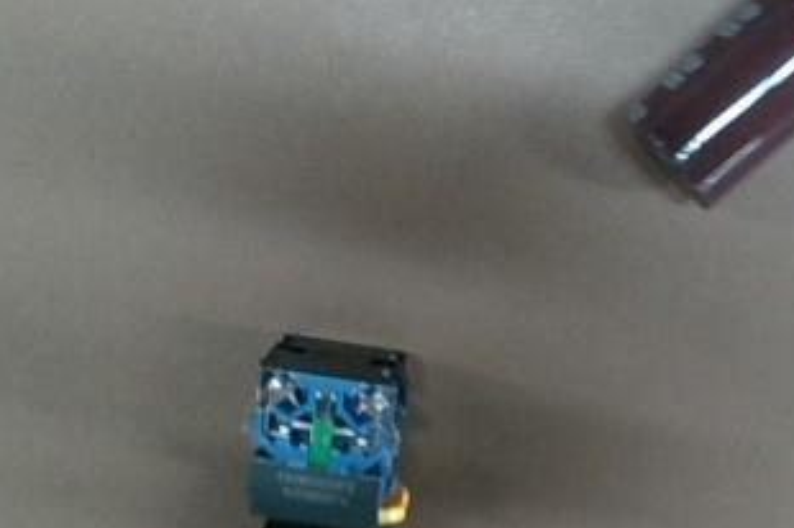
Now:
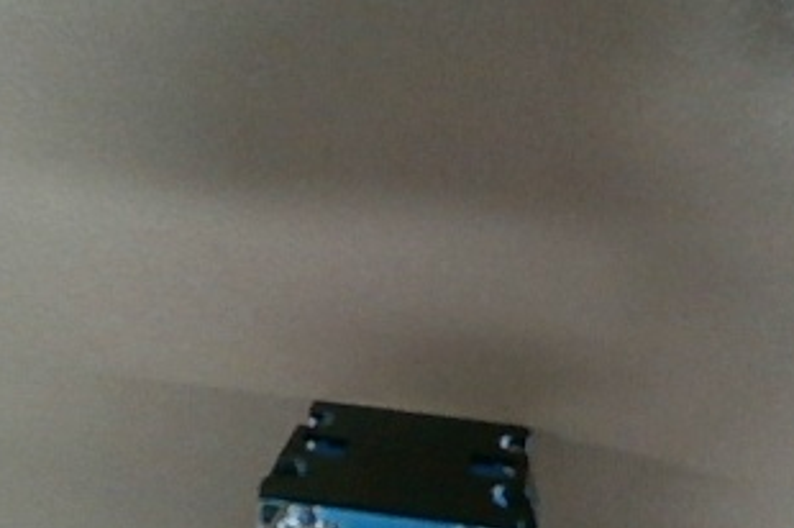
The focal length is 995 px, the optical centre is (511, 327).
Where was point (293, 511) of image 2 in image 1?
[276, 376]
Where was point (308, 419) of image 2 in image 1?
[282, 339]
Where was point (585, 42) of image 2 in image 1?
[439, 142]
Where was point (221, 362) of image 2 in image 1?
[233, 308]
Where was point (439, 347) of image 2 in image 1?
[357, 302]
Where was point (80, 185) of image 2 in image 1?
[163, 205]
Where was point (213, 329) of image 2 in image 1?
[231, 288]
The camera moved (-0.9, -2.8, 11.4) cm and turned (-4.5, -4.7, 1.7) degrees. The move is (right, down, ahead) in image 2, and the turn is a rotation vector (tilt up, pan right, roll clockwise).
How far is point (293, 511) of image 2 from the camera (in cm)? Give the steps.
In image 1: (276, 376)
Lens distortion: small
Corrected for the turn = (276, 376) rotated by (4.5, 4.7, -1.7) degrees = (361, 303)
Disparity in y = 303 - 511 = -208 px
Pixels from centre = 303 - 327 = -24 px
Depth = (focal length * move down - pixels from centre * move ahead) / disparity = (995 * (-2.8) - (-24) * 11.4) / (-208) = (-2786 - (-273.6)) / (-208) = -2512.4 / (-208) = 12.1 cm
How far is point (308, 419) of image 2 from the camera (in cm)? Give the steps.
In image 1: (282, 339)
Lens distortion: small
Corrected for the turn = (282, 339) rotated by (4.5, 4.7, -1.7) degrees = (366, 267)
Disparity in y = 267 - 419 = -152 px
Pixels from centre = 267 - 327 = -60 px
Depth = (focal length * move down - pixels from centre * move ahead) / disparity = (995 * (-2.8) - (-60) * 11.4) / (-152) = (-2786 - (-684)) / (-152) = -2102 / (-152) = 13.8 cm
